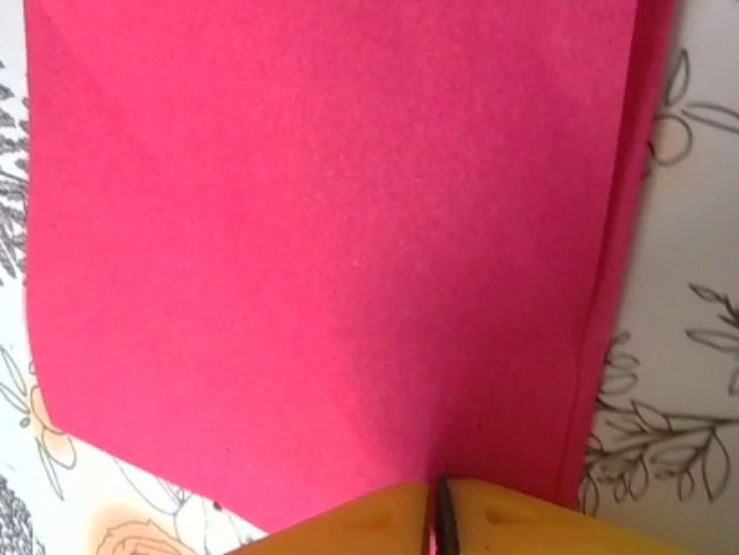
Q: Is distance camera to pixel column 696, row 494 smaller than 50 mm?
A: no
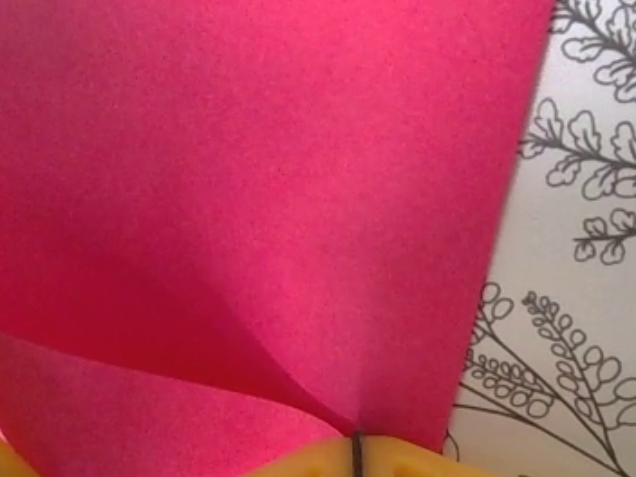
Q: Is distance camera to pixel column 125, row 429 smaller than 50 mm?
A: no
